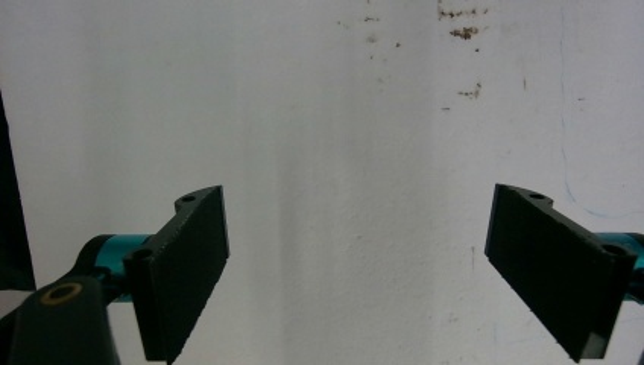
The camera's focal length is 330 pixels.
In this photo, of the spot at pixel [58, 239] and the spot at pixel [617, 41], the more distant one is the spot at pixel [617, 41].
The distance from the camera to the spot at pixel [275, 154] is seven inches.
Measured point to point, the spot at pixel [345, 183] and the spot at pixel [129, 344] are six inches apart.
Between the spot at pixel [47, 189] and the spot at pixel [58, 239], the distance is one inch.
